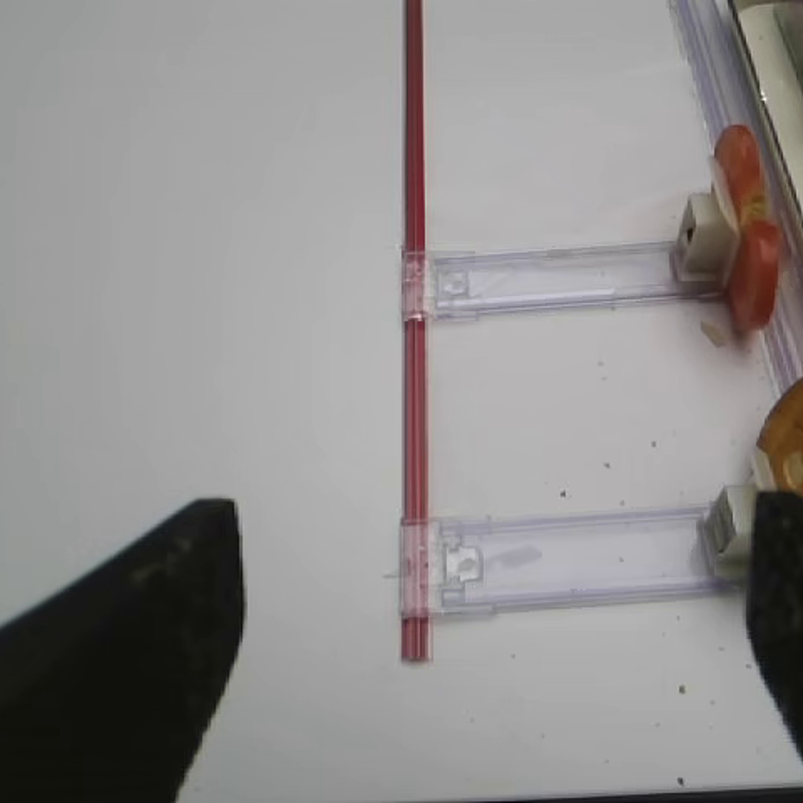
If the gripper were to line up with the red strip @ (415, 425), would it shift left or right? Left.
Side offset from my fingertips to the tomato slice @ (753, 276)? 110 mm to the right.
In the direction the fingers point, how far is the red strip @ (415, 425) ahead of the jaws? Approx. 225 mm.
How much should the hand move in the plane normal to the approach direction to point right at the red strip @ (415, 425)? 31 mm to the left, 88 mm down.
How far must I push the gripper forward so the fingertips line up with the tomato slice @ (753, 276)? Approx. 223 mm.
